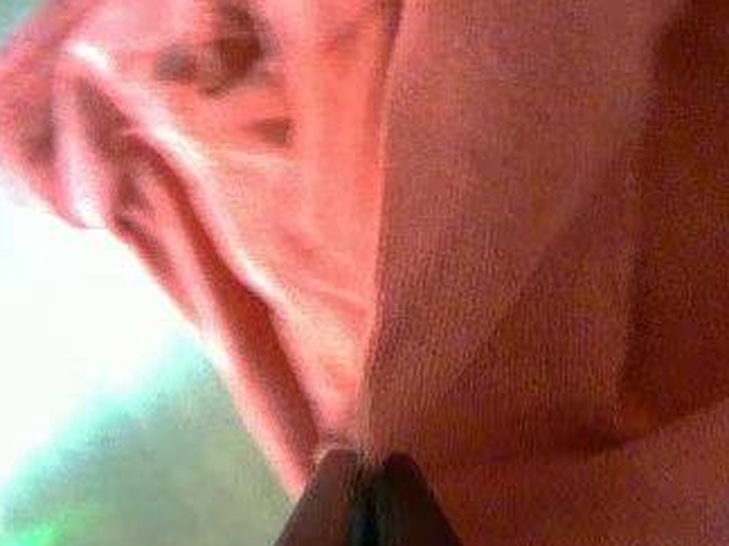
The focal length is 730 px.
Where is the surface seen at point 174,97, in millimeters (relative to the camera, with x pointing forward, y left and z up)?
(139, 37, 34)

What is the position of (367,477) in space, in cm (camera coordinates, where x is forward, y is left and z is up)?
(8.6, 0.0, -2.3)

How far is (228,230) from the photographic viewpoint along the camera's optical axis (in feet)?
0.491

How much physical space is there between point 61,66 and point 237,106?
0.080 meters

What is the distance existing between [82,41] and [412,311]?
0.129 m

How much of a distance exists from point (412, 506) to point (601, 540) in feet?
0.144

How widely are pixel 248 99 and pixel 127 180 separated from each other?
0.074m

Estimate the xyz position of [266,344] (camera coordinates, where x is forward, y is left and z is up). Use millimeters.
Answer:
(181, 24, -17)

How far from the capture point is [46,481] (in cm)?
29.7

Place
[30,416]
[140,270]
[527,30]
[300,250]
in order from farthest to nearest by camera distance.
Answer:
[30,416] → [140,270] → [300,250] → [527,30]

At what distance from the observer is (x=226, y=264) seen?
18.5 cm

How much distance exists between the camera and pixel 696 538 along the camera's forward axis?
0.108 metres

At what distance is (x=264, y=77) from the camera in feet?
0.430

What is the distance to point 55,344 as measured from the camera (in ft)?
0.893

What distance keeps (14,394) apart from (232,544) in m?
0.127

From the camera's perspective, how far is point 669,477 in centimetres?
11.1

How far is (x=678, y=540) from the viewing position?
108 mm

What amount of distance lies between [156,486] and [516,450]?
17.7cm

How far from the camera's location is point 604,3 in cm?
10.0

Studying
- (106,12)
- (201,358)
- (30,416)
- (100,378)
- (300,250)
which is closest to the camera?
(300,250)

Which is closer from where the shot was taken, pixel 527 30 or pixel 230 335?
pixel 527 30

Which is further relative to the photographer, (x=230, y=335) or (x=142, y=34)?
(x=230, y=335)

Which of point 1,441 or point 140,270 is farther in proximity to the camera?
point 1,441
